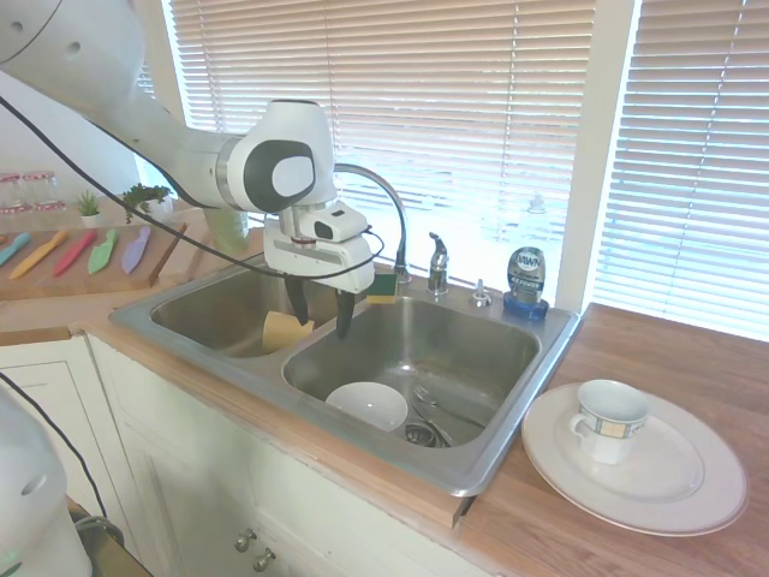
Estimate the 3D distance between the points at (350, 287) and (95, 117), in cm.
35.6
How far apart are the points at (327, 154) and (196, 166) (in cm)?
16.5
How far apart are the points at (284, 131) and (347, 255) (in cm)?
17.5
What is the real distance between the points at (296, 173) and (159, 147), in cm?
15.7
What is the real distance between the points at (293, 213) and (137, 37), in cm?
29.0
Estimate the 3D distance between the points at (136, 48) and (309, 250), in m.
0.354
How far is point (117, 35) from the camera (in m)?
0.364
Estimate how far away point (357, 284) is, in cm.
65.3
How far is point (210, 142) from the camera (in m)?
0.576
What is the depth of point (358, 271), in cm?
64.8
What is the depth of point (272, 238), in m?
0.734
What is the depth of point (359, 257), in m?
0.648
